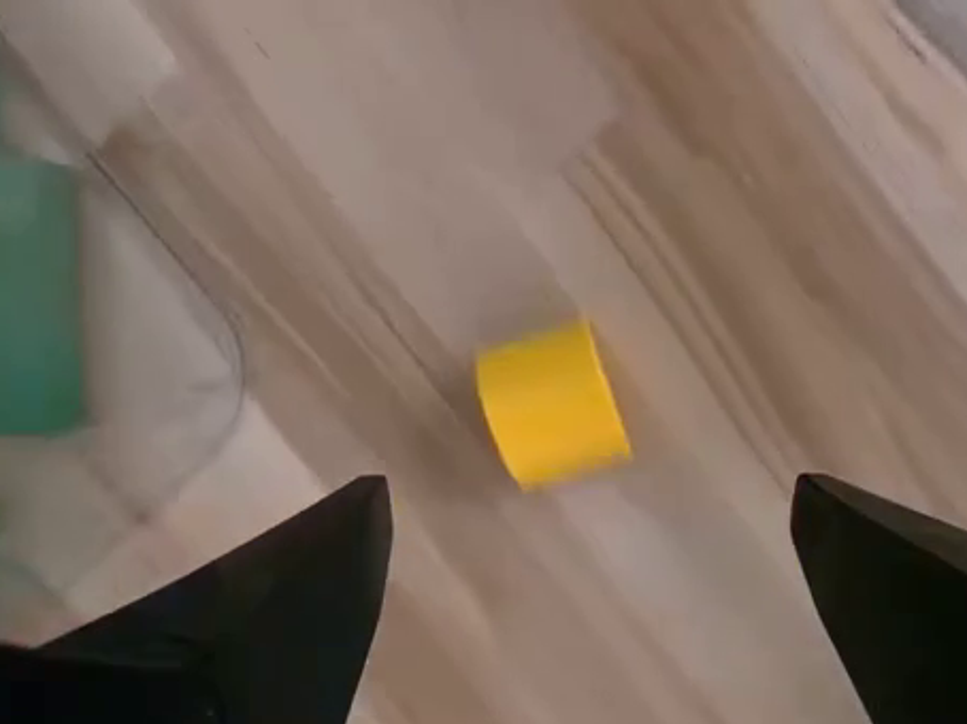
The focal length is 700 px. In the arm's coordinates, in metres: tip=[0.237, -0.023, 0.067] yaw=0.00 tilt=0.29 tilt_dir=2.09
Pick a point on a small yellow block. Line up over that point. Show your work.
Small yellow block: pixel (554, 405)
Where the gripper would land: (617, 436)
Gap right in the picture ≈ -0.014 m
Gap up in the picture ≈ 0.008 m
Picture right, in the arm's axes = (cos(yaw), sin(yaw)) = (cos(0.00), sin(0.00)) = (1.000, 0.000)
Picture up, in the arm's axes = (-sin(yaw), cos(yaw)) = (0.000, 1.000)
Move = gap right · picture right + gap up · picture up = -0.014 · (1.000, 0.000) + 0.008 · (0.000, 1.000) = (-0.014, 0.008) m
New position = tip + move = (0.237, -0.023) + (-0.014, 0.008) = (0.223, -0.015) m
Distance to move = √((-0.014)² + 0.008²) = 0.016 m
Lined up before moving (within 0.02 m)? 0.016 < 0.02, so yes
